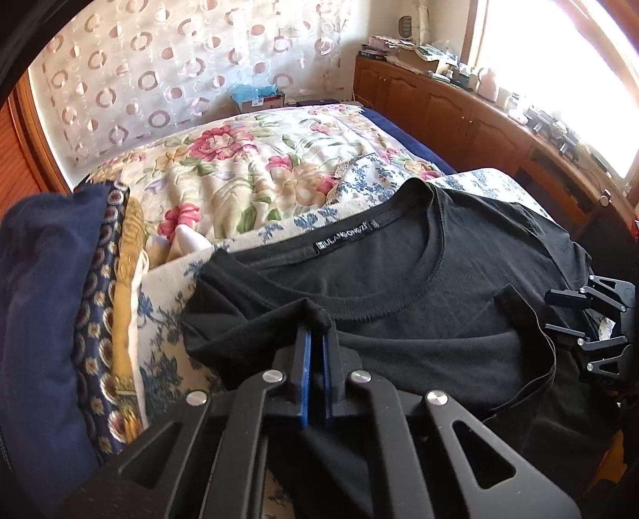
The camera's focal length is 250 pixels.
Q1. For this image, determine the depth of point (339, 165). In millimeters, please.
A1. 722 millimeters

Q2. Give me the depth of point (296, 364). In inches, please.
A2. 3.4 inches

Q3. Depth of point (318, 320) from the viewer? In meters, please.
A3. 0.112 meters

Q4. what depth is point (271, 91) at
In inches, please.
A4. 53.8 inches

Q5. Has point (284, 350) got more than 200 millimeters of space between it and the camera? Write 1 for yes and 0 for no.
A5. 0

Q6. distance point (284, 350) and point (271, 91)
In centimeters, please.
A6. 179.5 centimeters

